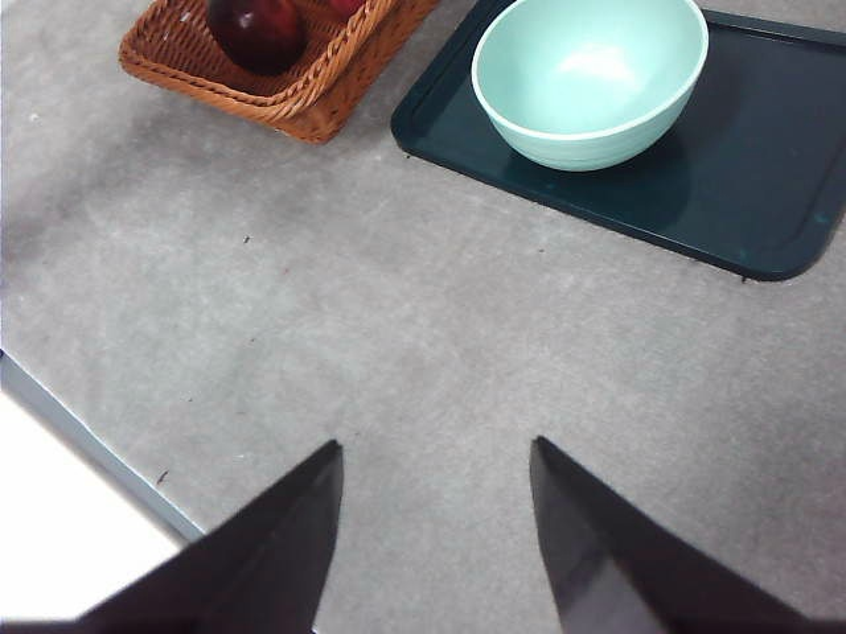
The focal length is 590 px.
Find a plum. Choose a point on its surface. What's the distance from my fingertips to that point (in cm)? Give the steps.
Where the fingertips would meet: at (438, 458), depth: about 12.3 cm
Plum: at (257, 28), depth: about 41.5 cm
Ahead = object depth - fingertip depth = 41.5 - 12.3 = 29.2 cm
Right of the fingertips: about -12.3 cm
Down from the fingertips: about -22.9 cm
Straight-line distance = sqrt(ahead^2 + right^2 + down^2) = sqrt(29.2^2 + (-12.3)^2 + (-22.9)^2) = 39.1 cm
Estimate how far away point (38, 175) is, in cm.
49.8
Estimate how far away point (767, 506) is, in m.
0.25
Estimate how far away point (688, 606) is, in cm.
6.7
